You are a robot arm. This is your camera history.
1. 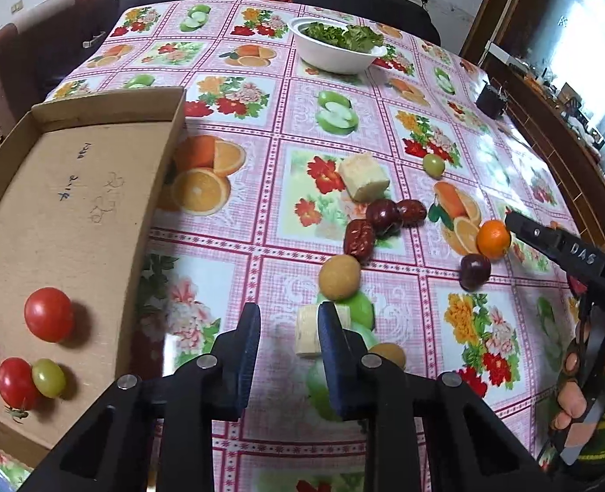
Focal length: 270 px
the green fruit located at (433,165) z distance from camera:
9.5in
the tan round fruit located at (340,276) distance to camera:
6.1in
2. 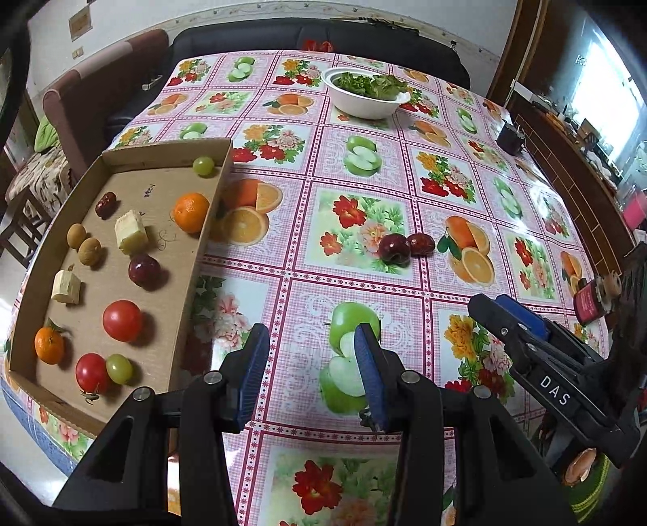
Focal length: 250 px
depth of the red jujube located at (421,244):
8.4in
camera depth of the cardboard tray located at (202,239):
7.1in
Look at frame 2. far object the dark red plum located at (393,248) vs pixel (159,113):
Pixel (159,113)
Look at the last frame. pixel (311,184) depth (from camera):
10.3in
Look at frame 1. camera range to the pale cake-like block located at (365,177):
7.6in
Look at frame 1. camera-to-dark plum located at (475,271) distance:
7.1in
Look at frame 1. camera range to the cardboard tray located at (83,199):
6.1in
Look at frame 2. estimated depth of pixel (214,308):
7.2in
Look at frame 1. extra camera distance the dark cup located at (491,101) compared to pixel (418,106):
2.1in
